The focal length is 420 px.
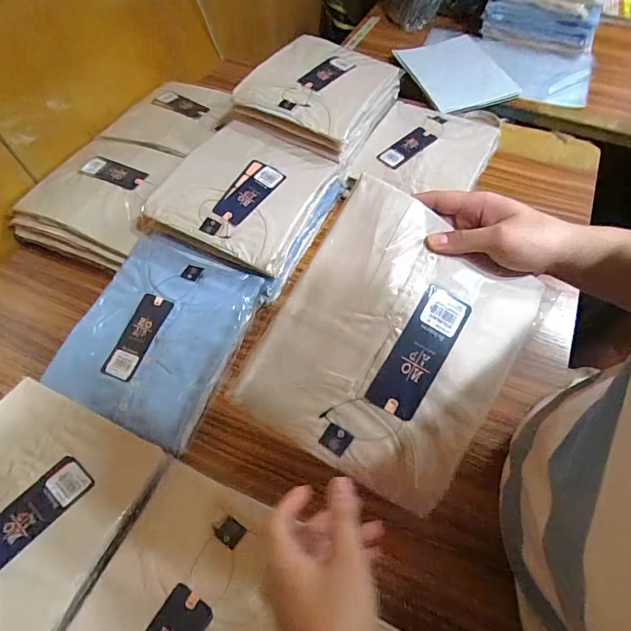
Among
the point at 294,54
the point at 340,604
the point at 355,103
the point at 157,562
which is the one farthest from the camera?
the point at 294,54

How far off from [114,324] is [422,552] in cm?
48.5

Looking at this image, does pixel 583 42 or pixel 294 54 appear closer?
pixel 294 54

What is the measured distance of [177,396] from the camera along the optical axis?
539mm

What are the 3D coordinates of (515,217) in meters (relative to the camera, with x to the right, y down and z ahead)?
(0.174, -0.086, 0.352)

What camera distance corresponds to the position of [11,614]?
0.414m

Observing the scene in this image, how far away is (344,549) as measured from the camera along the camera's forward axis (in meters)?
0.317

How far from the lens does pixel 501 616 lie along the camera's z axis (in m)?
0.467

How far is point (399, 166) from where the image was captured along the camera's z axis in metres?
0.720

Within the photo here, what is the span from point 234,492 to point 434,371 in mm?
280

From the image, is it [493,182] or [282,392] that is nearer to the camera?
[282,392]

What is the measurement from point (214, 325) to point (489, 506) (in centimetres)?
41.9

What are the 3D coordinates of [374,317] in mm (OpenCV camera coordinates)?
(54, 1, 377)

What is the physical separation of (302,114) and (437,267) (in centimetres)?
41.3

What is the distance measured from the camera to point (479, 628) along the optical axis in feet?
1.514

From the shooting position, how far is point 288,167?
65.3cm

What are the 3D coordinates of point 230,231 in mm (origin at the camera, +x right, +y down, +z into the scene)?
(-120, -119, 592)

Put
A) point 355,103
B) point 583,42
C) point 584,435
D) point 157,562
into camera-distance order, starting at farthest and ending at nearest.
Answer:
1. point 583,42
2. point 355,103
3. point 157,562
4. point 584,435

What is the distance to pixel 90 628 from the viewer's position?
0.417 m

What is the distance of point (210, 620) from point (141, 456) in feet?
0.597

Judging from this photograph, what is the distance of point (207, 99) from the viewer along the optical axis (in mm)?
806

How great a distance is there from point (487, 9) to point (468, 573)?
1168 millimetres
